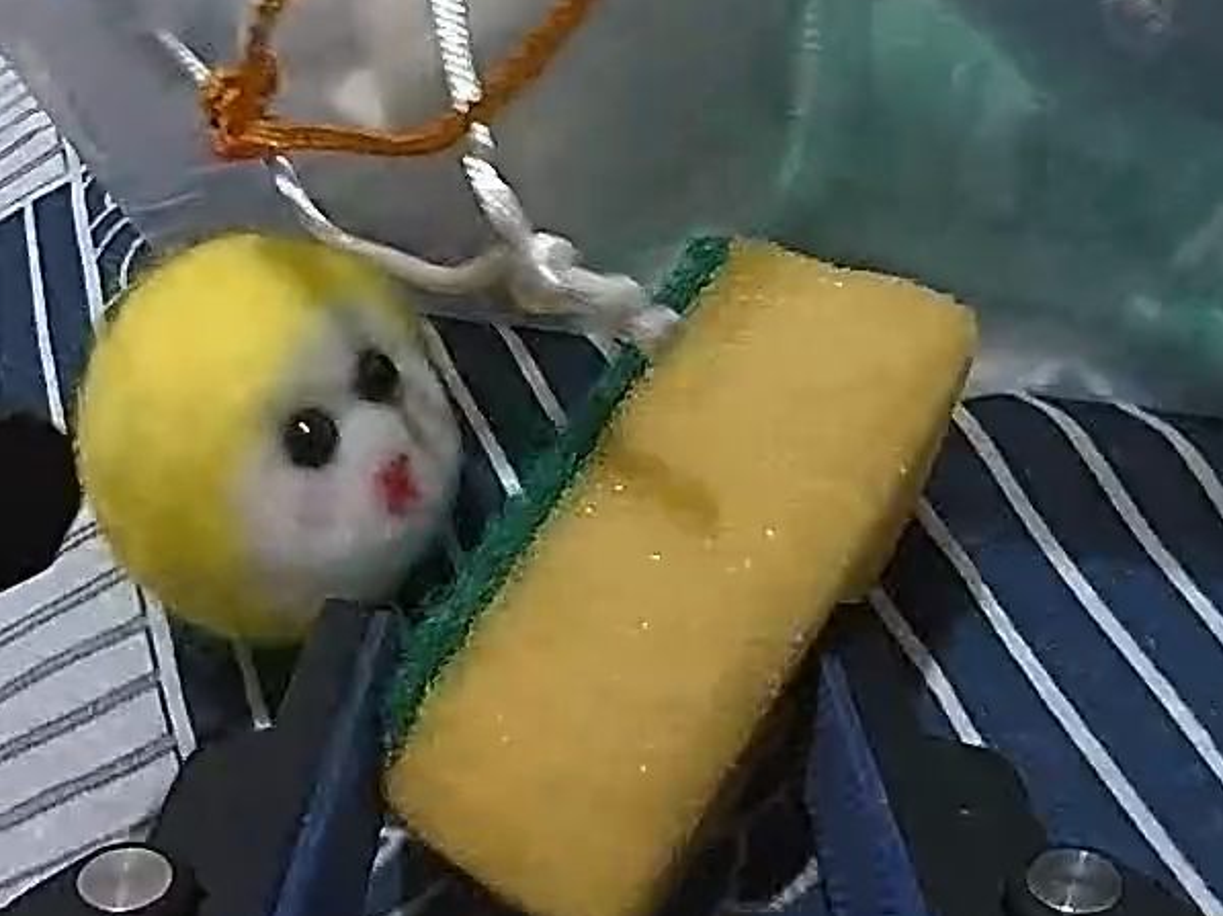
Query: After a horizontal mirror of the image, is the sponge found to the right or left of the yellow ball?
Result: Left.
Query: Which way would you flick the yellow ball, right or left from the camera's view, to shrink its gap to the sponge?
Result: Right.
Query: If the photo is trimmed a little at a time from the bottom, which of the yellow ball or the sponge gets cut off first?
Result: The sponge.
